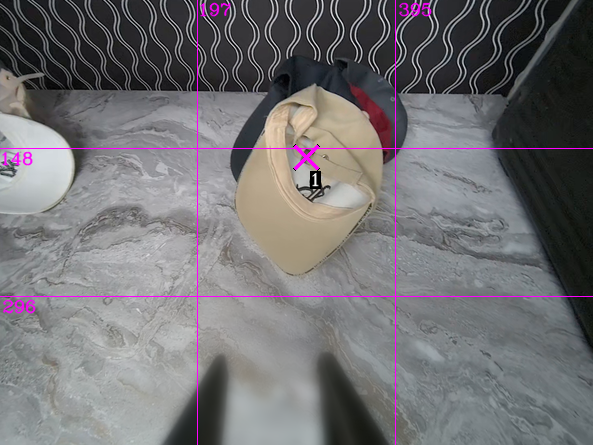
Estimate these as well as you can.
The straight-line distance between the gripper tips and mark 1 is 12.7 inches.
